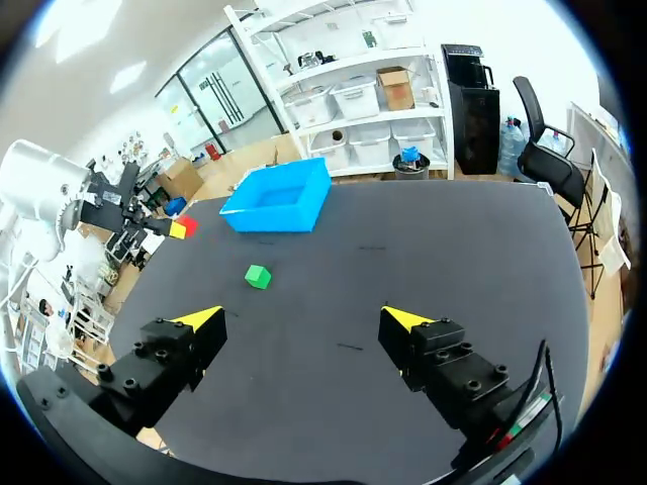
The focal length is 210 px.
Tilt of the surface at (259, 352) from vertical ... 90 deg
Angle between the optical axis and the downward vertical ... 45 deg
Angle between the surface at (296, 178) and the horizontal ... 85 deg
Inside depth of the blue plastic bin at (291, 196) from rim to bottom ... 71 millimetres
